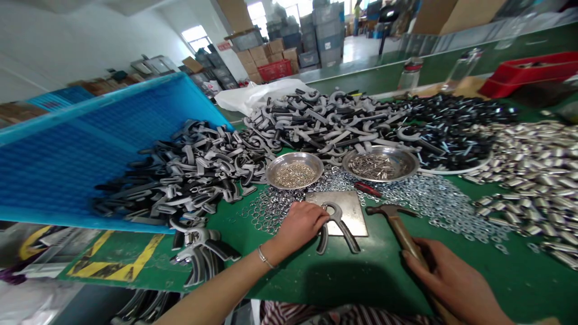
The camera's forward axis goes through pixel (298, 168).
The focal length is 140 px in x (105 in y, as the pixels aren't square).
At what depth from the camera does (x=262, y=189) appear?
50.4cm

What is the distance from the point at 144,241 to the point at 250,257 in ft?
1.598

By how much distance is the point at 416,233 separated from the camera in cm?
30.6

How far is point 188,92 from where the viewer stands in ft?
1.759

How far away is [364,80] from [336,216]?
4.509 ft

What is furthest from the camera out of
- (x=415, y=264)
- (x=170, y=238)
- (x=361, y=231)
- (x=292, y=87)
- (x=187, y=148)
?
(x=292, y=87)

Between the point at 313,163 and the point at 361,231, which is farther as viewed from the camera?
the point at 313,163

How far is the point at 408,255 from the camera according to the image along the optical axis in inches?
10.63

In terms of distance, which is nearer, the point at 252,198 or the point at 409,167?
the point at 409,167

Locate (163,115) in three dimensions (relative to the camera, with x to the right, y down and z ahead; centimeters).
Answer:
(-58.0, -30.3, 60.5)

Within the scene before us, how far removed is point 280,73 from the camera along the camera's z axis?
104.75 inches

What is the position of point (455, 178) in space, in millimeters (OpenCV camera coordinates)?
(426, 39, 380)

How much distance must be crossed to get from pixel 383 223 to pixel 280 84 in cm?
102.7

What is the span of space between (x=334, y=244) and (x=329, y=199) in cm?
14.4

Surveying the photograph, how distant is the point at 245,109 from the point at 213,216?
0.804 m

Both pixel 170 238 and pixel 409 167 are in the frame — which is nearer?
pixel 409 167

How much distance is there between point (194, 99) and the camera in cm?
56.2

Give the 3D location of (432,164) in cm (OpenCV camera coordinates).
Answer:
(39.3, -1.2, 41.0)

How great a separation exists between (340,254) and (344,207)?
13.8 centimetres

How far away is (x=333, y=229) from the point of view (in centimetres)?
35.1

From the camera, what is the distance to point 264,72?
8.666ft

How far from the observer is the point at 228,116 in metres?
1.158

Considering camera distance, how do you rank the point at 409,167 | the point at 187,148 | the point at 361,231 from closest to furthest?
the point at 361,231 < the point at 409,167 < the point at 187,148
